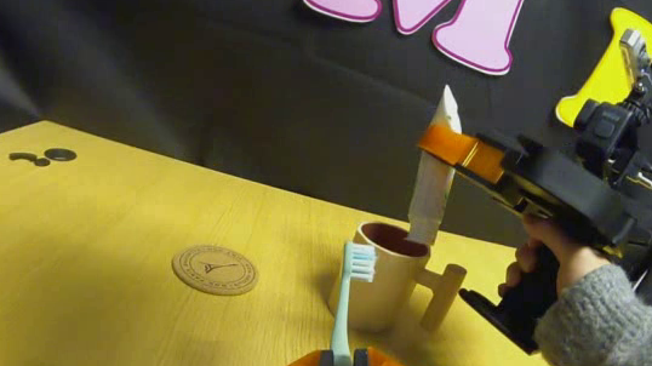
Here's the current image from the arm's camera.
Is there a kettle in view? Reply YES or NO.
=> NO
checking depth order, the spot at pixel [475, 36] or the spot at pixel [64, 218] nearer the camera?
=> The spot at pixel [64, 218]
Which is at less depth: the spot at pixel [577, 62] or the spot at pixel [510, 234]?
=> The spot at pixel [577, 62]
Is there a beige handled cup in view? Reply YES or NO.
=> YES
